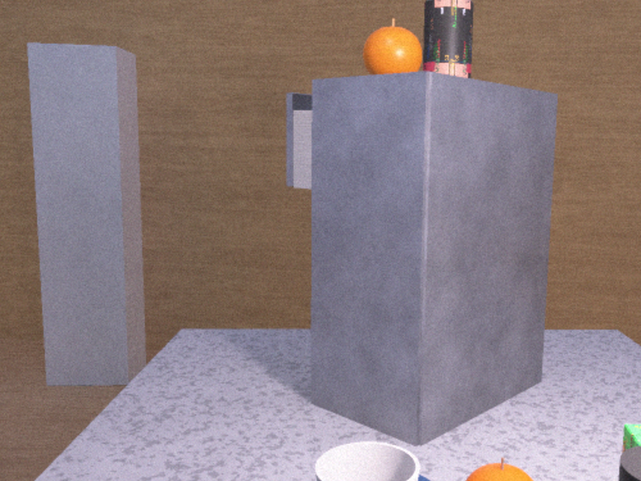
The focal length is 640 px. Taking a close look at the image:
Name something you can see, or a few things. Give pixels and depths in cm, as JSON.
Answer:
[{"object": "can", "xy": [448, 35], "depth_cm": 81.8}]

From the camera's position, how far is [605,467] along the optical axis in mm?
634

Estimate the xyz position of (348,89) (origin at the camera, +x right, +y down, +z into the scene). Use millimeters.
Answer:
(33, -172, 726)

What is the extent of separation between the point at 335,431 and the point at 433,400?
4.84 inches

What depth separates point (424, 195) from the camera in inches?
26.02

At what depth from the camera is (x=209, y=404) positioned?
0.835 meters

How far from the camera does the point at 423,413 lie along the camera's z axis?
27.39 inches

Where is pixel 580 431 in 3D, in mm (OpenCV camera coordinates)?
(307, 227, 719)

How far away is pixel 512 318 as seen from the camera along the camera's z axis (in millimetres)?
804

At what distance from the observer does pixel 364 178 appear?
0.720m

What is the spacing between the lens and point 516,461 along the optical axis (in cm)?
65.7

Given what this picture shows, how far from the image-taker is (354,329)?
2.476ft
